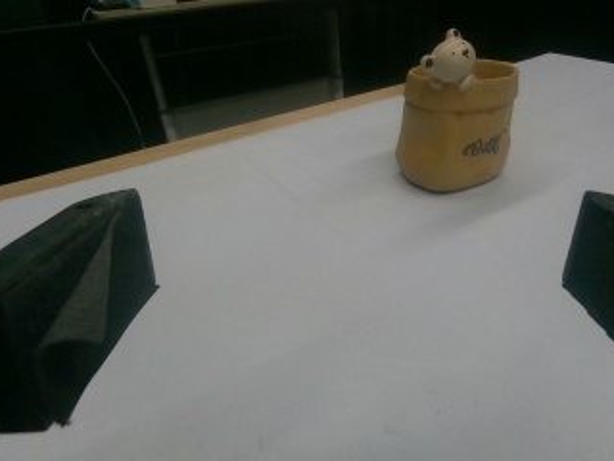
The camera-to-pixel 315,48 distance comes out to 174.8 centimetres.
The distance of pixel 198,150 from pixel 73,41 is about 69.5 centimetres.
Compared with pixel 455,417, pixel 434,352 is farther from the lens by 2.7 centimetres.
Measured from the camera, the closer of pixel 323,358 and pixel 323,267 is pixel 323,358.
